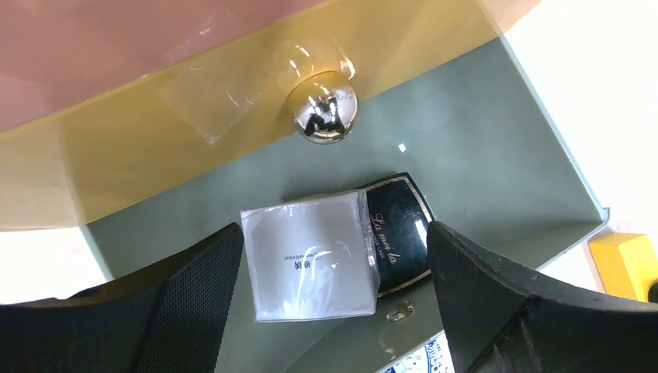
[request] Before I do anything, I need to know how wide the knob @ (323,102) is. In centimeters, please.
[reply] About 2.0 centimeters
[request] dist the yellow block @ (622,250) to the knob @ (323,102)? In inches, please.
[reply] About 9.9 inches
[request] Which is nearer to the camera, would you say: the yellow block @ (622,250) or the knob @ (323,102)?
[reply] The knob
